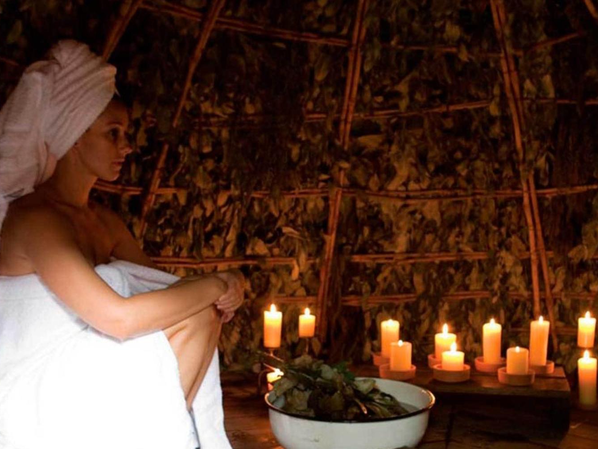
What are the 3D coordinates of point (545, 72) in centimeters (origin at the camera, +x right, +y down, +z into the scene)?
(111, -68, 336)

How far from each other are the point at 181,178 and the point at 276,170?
0.44 m

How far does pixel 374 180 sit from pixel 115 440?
2.09 m

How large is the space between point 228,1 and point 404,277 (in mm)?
1539

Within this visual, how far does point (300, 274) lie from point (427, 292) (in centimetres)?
64

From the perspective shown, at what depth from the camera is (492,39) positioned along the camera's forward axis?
342 centimetres

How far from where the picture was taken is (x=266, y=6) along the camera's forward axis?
132 inches

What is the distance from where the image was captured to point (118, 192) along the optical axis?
3.31m

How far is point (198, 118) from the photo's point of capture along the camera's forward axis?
11.4 feet

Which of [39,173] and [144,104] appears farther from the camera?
[144,104]

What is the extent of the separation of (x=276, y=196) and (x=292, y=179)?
11 cm

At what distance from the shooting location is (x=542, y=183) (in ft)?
11.6

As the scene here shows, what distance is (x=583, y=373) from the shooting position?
2.95m

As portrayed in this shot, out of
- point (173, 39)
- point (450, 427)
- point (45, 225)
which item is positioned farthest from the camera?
point (173, 39)

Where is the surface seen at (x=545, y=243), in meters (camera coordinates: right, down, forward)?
(1.17, 0.09, 3.52)

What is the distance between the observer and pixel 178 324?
211 cm

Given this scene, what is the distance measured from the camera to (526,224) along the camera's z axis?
3.57 m

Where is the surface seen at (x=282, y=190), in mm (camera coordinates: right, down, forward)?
(-75, -156, 3540)

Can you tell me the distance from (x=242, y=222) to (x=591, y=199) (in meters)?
1.64

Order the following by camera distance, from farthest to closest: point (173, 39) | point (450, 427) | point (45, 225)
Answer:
point (173, 39)
point (450, 427)
point (45, 225)

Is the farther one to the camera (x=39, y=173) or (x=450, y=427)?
(x=450, y=427)

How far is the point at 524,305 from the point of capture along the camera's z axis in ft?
11.9

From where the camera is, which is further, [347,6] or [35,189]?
[347,6]
